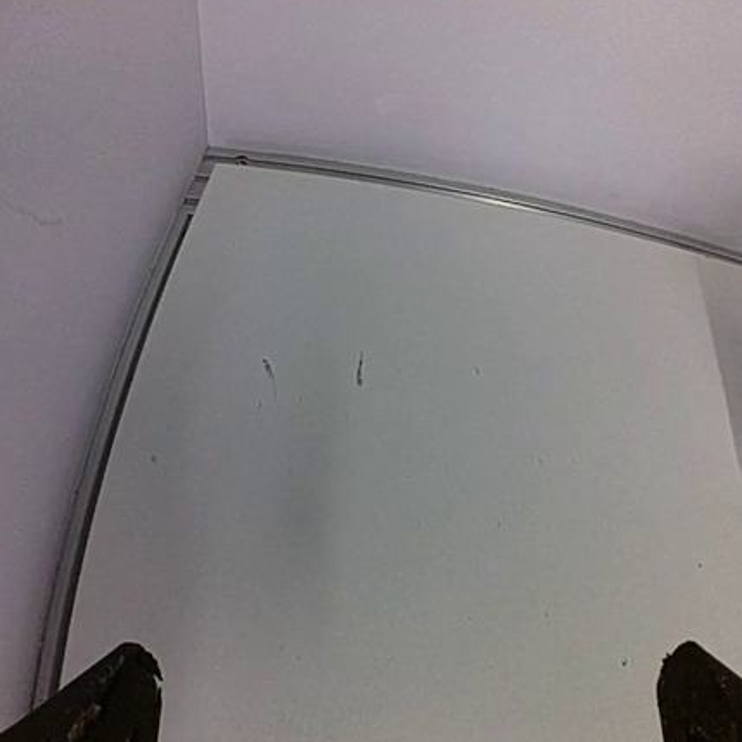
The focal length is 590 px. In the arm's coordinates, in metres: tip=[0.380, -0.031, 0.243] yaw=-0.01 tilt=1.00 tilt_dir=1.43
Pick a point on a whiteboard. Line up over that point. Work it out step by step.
Whiteboard: at (431, 492)
Where the gripper would land: (333, 692)
Offset right in the image ≈ 0.056 m
Offset up in the image ≈ 0.126 m
Image right, in the arm's axes = (cos(yaw), sin(yaw)) = (cos(-0.01), sin(-0.01)) = (1.000, -0.010)
Image up, in the arm's axes = (-sin(yaw), cos(yaw)) = (0.010, 1.000)
Move = offset right * image right + offset up * image up = 0.056 * (1.000, -0.010) + 0.126 * (0.010, 1.000) = (0.057, 0.125) m
New position = tip + move = (0.380, -0.031) + (0.057, 0.125) = (0.437, 0.094) m
Distance to move = sqrt(0.057^2 + 0.125^2) = 0.137 m
Lined up before the move (within 0.02 m)? 0.137 >= 0.02, so no
